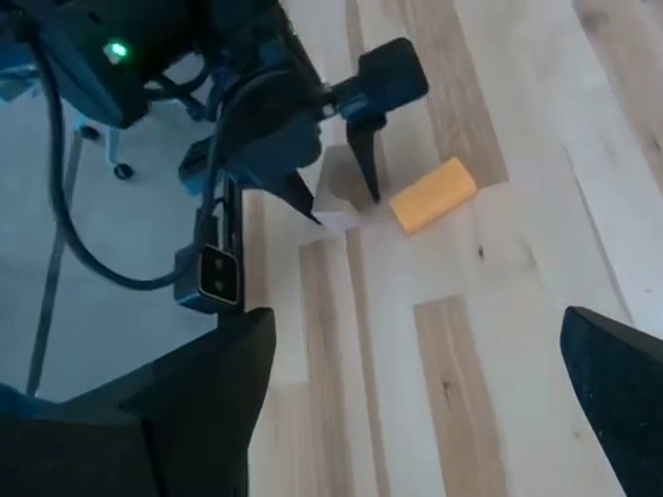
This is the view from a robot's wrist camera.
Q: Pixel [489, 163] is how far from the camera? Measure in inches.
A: 13
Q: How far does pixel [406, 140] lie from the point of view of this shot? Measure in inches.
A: 15
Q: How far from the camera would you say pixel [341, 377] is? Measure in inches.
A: 13
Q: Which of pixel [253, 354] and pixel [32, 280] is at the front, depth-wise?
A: pixel [253, 354]
